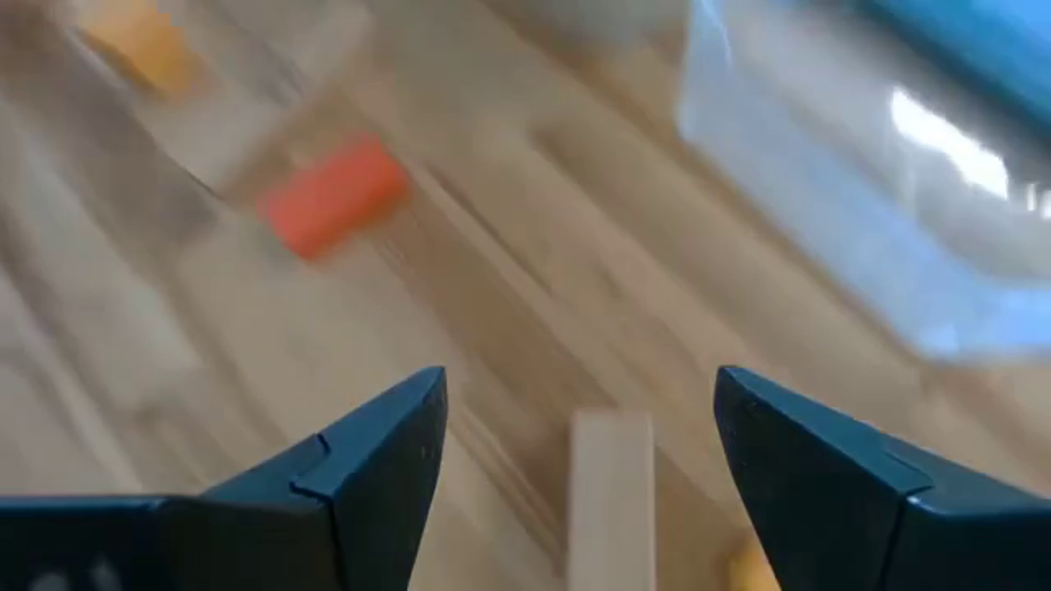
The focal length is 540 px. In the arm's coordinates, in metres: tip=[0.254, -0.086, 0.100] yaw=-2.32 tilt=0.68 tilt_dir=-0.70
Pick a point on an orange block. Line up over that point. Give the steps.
Orange block: at (337, 196)
Going straight down, the gripper lands at: (571, 434)
Gap right in the picture ≈ -0.106 m
Gap up in the picture ≈ 0.105 m
Picture right, in the arm's axes = (cos(yaw), sin(yaw)) = (cos(-2.32), sin(-2.32)) = (-0.681, -0.732)
Picture up, in the arm's axes = (-sin(yaw), cos(yaw)) = (0.732, -0.681)
Move = gap right × picture right + gap up × picture up = -0.106 × (-0.681, -0.732) + 0.105 × (0.732, -0.681) = (0.149, 0.006) m
New position = tip + move = (0.254, -0.086) + (0.149, 0.006) = (0.403, -0.080) m
Distance to move = √(0.149² + 0.006²) = 0.149 m
Lined up already (within 0.02 m)? 0.149 ≥ 0.02, so no
